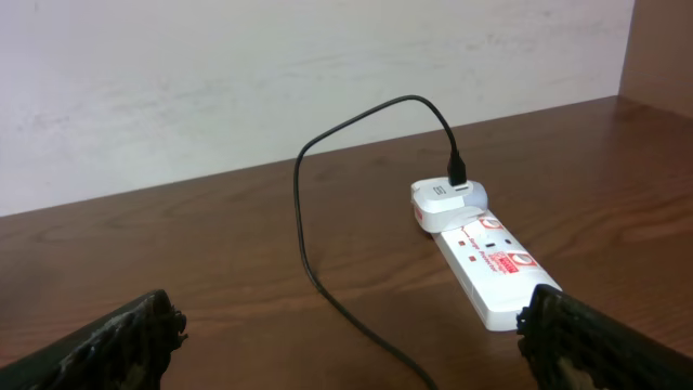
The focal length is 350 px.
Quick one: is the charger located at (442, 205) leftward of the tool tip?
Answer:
no
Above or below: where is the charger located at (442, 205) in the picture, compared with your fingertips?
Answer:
above
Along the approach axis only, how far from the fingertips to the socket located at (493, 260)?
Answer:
17.8 cm
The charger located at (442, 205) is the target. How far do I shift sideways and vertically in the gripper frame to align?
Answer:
right by 9.2 cm, down by 7.7 cm
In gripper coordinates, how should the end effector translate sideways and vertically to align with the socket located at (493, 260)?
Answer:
right by 12.7 cm, down by 10.5 cm
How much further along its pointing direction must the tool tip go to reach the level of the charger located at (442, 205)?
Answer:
22.8 cm
